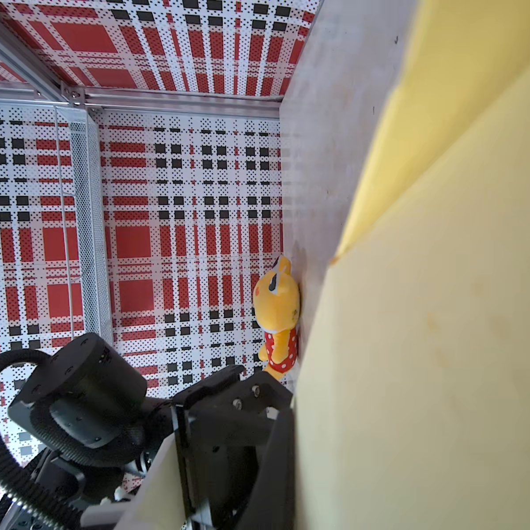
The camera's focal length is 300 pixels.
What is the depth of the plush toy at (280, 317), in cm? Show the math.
Real size: about 7.2 cm
Edge pixels: (256, 317), (298, 317)
Apparent size = 298 - 256 = 42 px
Depth = focal length * real size / apparent size = 300 * 7.2 / 42 = 51.4 cm
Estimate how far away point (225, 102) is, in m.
0.681
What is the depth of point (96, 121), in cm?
63.9
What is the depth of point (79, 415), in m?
0.202
